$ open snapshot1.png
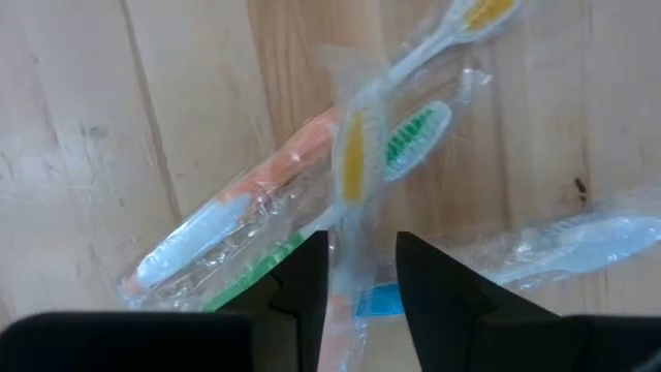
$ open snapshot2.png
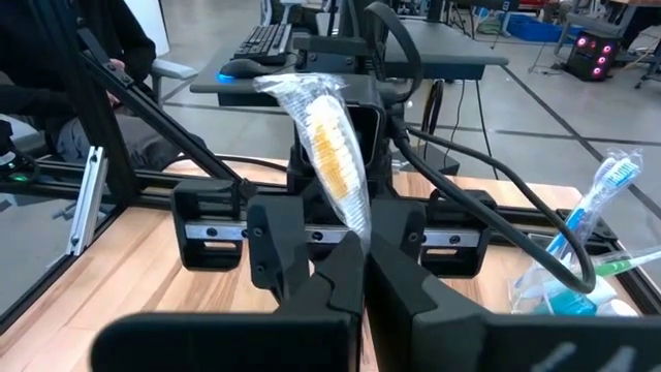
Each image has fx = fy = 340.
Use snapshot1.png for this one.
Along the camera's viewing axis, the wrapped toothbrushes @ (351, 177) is 12cm out.
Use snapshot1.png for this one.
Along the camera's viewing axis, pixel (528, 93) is 11cm out.
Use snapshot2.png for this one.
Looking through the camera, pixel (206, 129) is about 258cm away.
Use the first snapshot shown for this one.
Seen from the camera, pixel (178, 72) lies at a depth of 12cm.
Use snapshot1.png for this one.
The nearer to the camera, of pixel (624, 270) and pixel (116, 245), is pixel (624, 270).
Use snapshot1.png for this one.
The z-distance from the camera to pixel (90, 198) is 13cm.
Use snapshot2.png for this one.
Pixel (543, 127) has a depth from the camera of 292cm.
